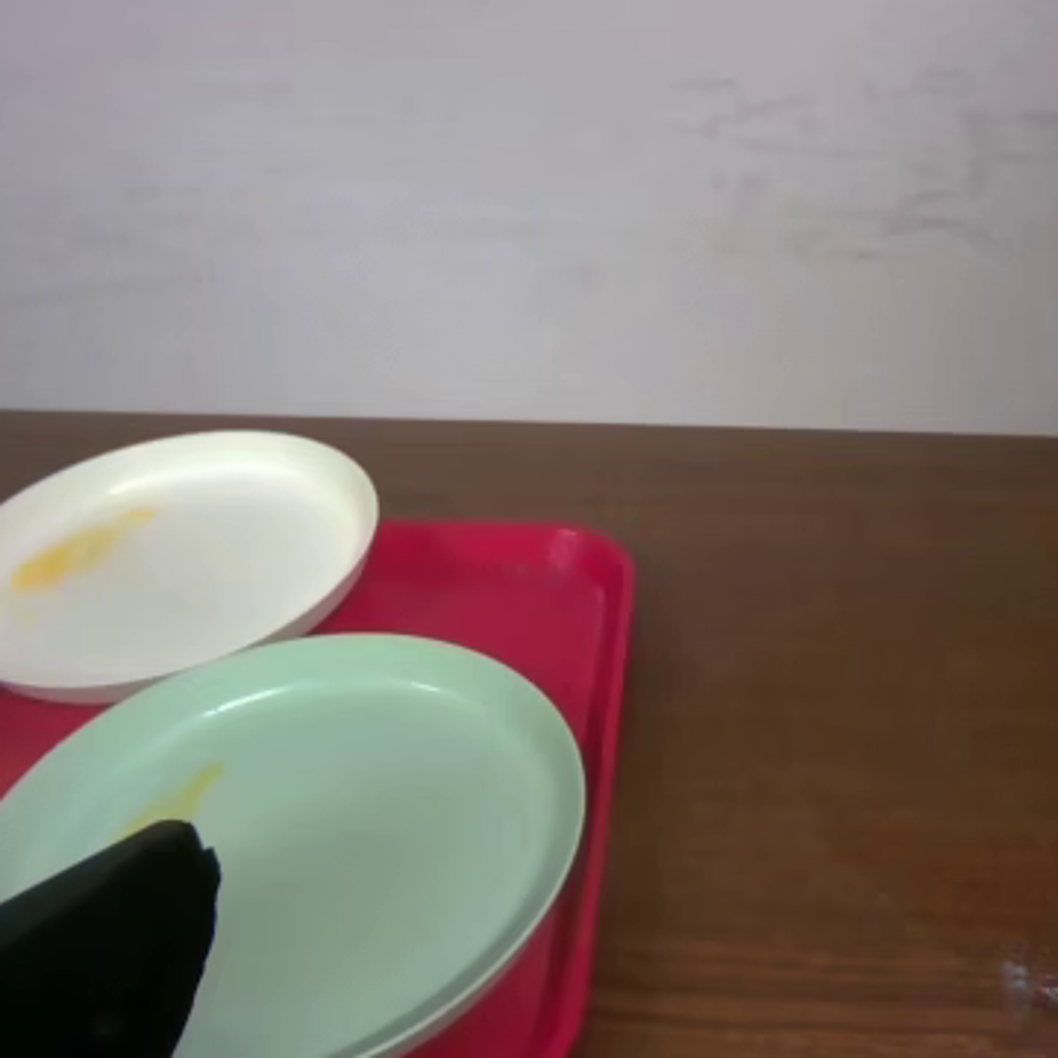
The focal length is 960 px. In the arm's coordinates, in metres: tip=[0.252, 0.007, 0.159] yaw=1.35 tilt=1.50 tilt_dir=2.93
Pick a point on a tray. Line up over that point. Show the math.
Tray: at (509, 589)
Going straight down, the gripper lands: below the picture
Offset right in the picture ≈ -0.076 m
Offset up in the picture ≈ 0.315 m
Picture right, in the arm's axes = (cos(yaw), sin(yaw)) = (cos(1.35), sin(1.35)) = (0.219, 0.976)
Picture up, in the arm's axes = (-sin(yaw), cos(yaw)) = (-0.976, 0.219)
Move = offset right · picture right + offset up · picture up = -0.076 · (0.219, 0.976) + 0.315 · (-0.976, 0.219) = (-0.324, -0.005) m
Target = tip + move = (0.252, 0.007) + (-0.324, -0.005) = (-0.072, 0.002) m
Length of the move = √((-0.324)² + (-0.005)²) = 0.324 m
Lined up to begin with (within 0.02 m)? 0.324 ≥ 0.02, so no
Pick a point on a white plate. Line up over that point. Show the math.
White plate: at (171, 556)
Going straight down, the gripper lands: below the picture
Offset right in the picture ≈ -0.244 m
Offset up in the picture ≈ 0.330 m
Picture right, in the arm's axes = (cos(yaw), sin(yaw)) = (cos(1.35), sin(1.35)) = (0.219, 0.976)
Picture up, in the arm's axes = (-sin(yaw), cos(yaw)) = (-0.976, 0.219)
Move = offset right · picture right + offset up · picture up = -0.244 · (0.219, 0.976) + 0.330 · (-0.976, 0.219) = (-0.376, -0.166) m
Target = tip + move = (0.252, 0.007) + (-0.376, -0.166) = (-0.124, -0.159) m
Length of the move = √((-0.376)² + (-0.166)²) = 0.411 m
Lined up to begin with (within 0.02 m)? 0.411 ≥ 0.02, so no
